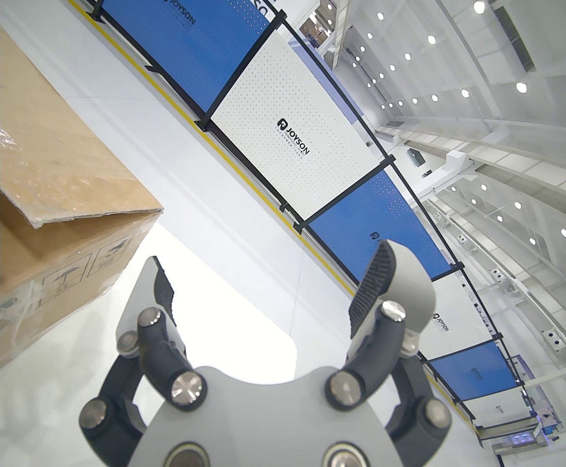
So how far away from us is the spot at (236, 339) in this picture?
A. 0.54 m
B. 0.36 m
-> B
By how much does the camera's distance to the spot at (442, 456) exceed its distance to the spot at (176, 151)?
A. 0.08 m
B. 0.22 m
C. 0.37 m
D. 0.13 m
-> C
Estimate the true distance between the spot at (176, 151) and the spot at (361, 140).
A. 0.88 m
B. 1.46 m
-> B
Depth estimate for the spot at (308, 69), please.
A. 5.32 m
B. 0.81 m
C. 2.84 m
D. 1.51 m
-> D
